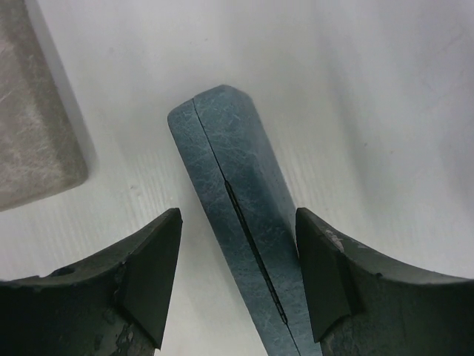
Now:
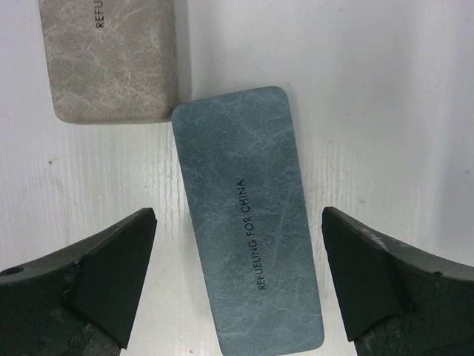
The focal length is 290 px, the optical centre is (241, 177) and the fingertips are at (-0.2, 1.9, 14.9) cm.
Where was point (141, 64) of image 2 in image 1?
[27, 141]
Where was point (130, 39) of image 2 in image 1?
[9, 122]
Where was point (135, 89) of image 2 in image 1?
[28, 167]
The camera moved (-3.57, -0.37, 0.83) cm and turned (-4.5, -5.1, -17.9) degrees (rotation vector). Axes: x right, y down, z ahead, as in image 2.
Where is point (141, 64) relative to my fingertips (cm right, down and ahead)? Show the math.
Match in image 1: (27, 141)
Lens distortion: small
Without the rotation = (27, 141) rotated by (4.5, 5.1, 17.9) degrees = (84, 62)
Parallax in x = 84 - 141 = -57 px
Pixels from centre = 84 - 241 = -157 px
Depth = (focal length * move right - pixels from centre * move ahead) / parallax = (290 * (-3.57) - (-157) * 0.83) / (-57) = (-1035.3 - (-130.31)) / (-57) = -904.99 / (-57) = 15.9 cm
Right of the camera = (x - centre x) * depth / focal length = (141 - 241) * 15.9 / 290 = -5.5 cm
Down from the camera = (y - centre y) * depth / focal length = (64 - 177) * 15.9 / 290 = -6.2 cm
Offset = (right, down, depth) - fingertips = (-5.5, -6.2, 15.9) - (-0.2, 1.9, 14.9) = (-5.3, -8.1, 1.0) cm
Between the fingers? no
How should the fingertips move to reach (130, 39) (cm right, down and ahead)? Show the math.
Match in image 1: (9, 122)
Lens distortion: small
Without the rotation = (9, 122) rotated by (4.5, 5.1, 17.9) degrees = (73, 39)
Parallax in x = 73 - 130 = -57 px
Pixels from centre = 73 - 241 = -168 px
Depth = (focal length * move right - pixels from centre * move ahead) / parallax = (290 * (-3.57) - (-168) * 0.83) / (-57) = (-1035.3 - (-139.44)) / (-57) = -895.86 / (-57) = 15.7 cm
Right of the camera = (x - centre x) * depth / focal length = (130 - 241) * 15.7 / 290 = -6.0 cm
Down from the camera = (y - centre y) * depth / focal length = (39 - 177) * 15.7 / 290 = -7.5 cm
Offset = (right, down, depth) - fingertips = (-6.0, -7.5, 15.7) - (-0.2, 1.9, 14.9) = (-5.8, -9.4, 0.8) cm
Between the fingers? no
